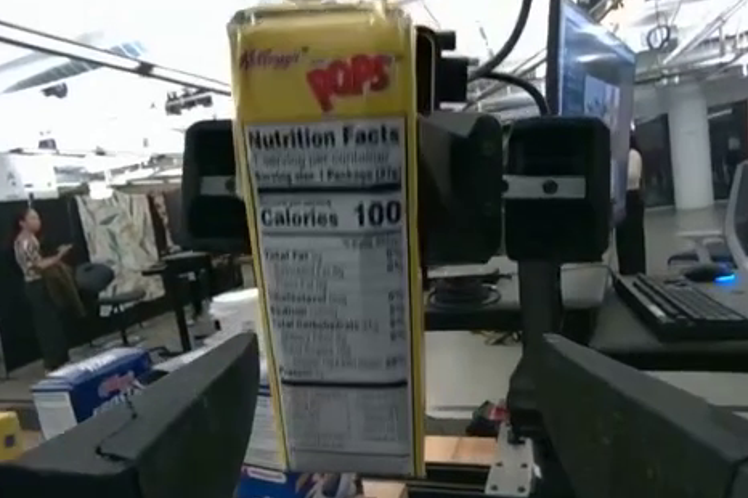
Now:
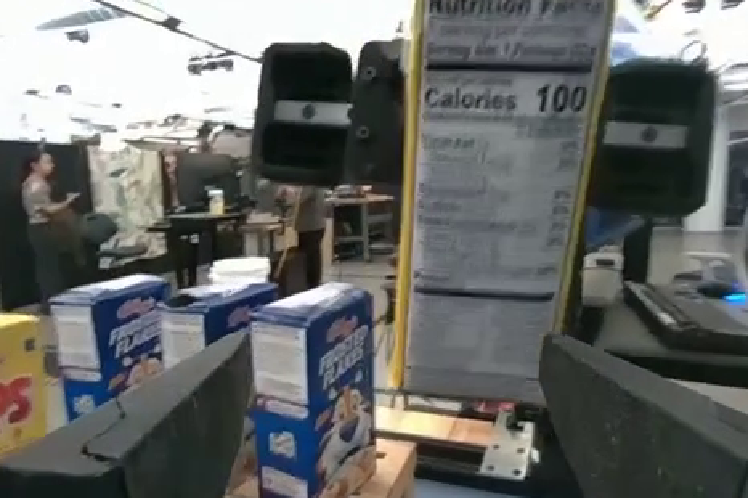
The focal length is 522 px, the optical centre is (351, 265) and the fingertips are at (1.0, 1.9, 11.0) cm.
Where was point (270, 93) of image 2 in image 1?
[194, 171]
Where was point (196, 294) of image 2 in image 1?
[171, 368]
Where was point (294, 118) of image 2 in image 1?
[219, 191]
